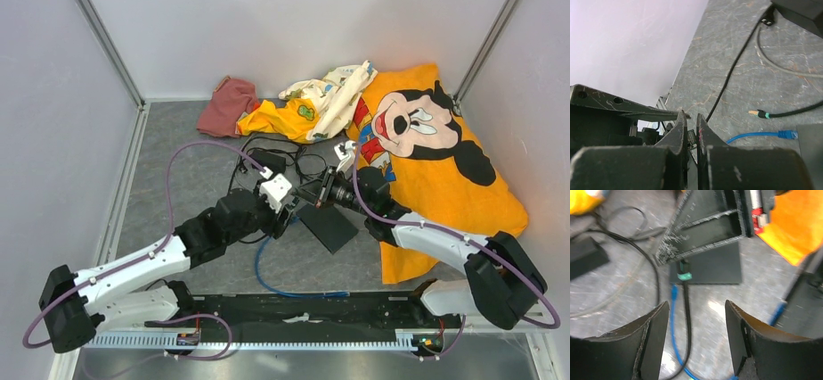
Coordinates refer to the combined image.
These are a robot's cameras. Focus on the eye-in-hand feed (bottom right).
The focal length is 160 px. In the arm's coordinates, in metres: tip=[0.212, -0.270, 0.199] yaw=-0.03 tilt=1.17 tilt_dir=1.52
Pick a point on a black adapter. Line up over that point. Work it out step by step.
Black adapter: at (585, 255)
Where the gripper would land: (693, 319)
Gap right in the picture ≈ -0.201 m
Gap up in the picture ≈ 0.111 m
Picture right, in the arm's axes = (cos(yaw), sin(yaw)) = (cos(-0.03), sin(-0.03)) = (1.000, -0.030)
Picture up, in the arm's axes = (-sin(yaw), cos(yaw)) = (0.030, 1.000)
Move = gap right × picture right + gap up × picture up = -0.201 × (1.000, -0.030) + 0.111 × (0.030, 1.000) = (-0.198, 0.117) m
Goal = tip + move = (0.212, -0.270) + (-0.198, 0.117) = (0.014, -0.153) m
Length of the move = √((-0.198)² + 0.117²) = 0.230 m
Already lined up (within 0.02 m)? 0.230 ≥ 0.02, so no
